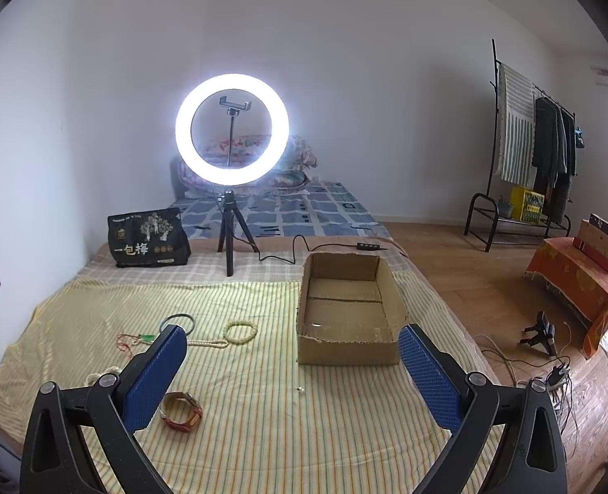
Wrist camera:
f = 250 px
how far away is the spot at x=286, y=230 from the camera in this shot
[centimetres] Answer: 89.0
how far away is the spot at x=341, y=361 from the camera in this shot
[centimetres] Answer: 34.4
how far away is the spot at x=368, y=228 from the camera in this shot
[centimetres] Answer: 94.0
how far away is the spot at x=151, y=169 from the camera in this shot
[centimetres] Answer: 98.5
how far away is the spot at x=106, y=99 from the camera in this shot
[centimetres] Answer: 55.6
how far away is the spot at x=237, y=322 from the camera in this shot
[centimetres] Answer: 43.4
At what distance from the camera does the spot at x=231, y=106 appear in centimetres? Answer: 46.8
